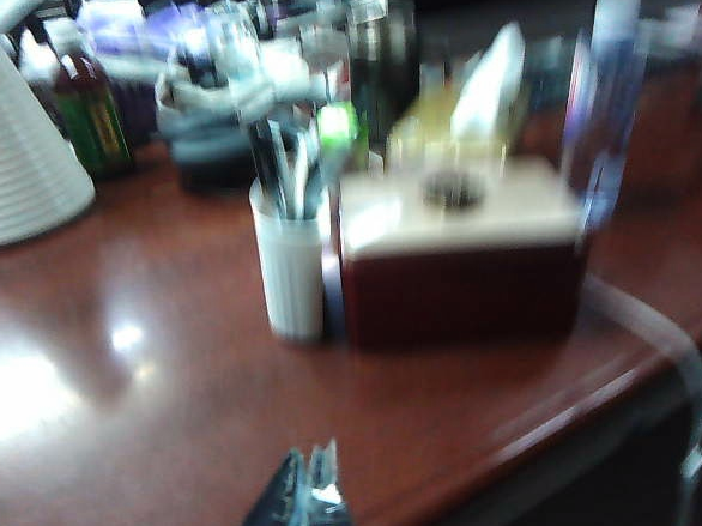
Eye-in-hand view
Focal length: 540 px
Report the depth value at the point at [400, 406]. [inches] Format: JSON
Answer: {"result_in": 13.4}
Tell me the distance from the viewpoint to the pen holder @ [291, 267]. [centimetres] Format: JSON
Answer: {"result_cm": 35.3}
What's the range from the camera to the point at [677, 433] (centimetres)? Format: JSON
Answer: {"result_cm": 39.4}
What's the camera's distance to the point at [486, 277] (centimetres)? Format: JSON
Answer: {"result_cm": 34.9}
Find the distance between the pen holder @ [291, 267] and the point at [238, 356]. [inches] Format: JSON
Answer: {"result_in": 3.2}
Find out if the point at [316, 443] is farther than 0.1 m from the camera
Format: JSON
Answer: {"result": true}
